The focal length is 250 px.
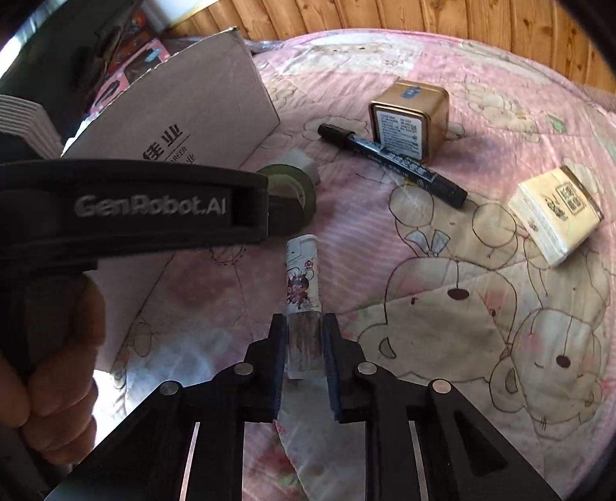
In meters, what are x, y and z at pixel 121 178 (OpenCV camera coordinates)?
(-0.037, -0.015, 0.037)

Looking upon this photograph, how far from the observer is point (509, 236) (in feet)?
0.38

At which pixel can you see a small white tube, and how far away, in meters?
[303, 281], 0.132 meters

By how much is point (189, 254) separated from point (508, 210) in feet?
0.78

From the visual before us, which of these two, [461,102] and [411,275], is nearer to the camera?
[411,275]

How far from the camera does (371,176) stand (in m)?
0.17

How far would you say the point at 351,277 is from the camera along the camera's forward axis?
134mm

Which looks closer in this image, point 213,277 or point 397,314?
point 397,314

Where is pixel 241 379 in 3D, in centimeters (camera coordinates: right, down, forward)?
(-2.2, 4.2, 7.0)

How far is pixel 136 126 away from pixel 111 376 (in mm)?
203

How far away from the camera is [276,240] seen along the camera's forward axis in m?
0.16

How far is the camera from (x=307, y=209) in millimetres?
152

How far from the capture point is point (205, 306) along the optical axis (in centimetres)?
15.1

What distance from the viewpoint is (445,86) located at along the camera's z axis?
210 millimetres

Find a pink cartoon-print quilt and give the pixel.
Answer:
[484, 312]

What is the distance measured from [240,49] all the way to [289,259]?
0.615 ft

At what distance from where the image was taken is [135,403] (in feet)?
0.41

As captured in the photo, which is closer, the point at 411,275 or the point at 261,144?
the point at 411,275

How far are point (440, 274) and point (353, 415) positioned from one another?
89 millimetres
